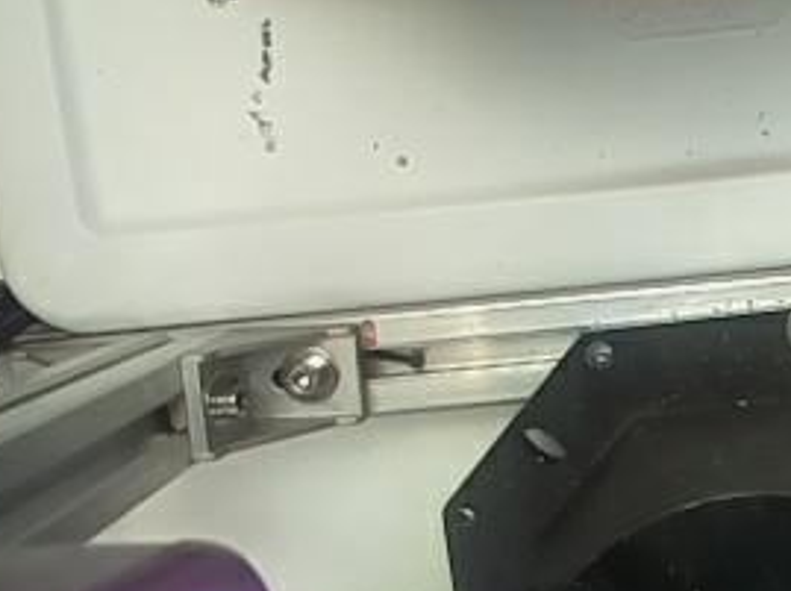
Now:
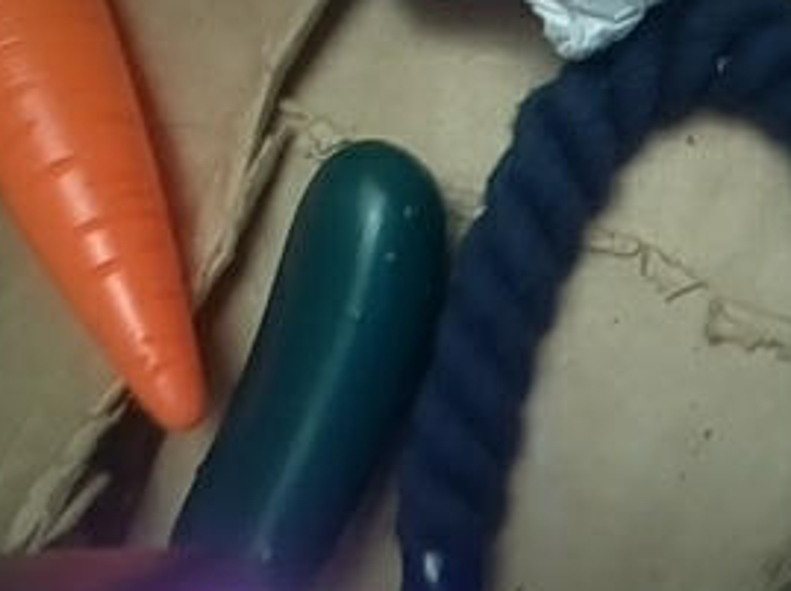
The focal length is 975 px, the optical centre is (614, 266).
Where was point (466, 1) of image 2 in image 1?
out of view
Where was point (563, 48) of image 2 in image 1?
out of view
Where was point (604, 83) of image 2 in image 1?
out of view
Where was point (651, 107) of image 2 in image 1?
out of view
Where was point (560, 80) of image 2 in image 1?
out of view
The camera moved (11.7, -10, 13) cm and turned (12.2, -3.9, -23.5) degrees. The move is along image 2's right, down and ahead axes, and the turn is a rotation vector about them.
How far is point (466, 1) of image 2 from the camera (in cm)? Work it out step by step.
In image 1: out of view, so can't triangulate
Depth ≈ 16.4 cm
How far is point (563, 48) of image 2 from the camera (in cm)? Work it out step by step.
In image 1: out of view, so can't triangulate
Depth ≈ 13.9 cm
